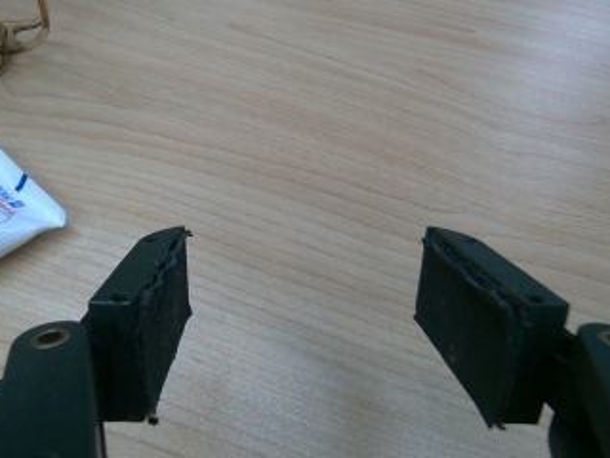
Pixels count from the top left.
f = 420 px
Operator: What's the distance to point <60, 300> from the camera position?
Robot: ~0.138 m
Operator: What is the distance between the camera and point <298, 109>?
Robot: ~0.209 m
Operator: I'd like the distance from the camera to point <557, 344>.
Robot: ~0.071 m
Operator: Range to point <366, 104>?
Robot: ~0.216 m
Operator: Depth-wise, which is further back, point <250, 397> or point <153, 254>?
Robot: Point <250, 397>
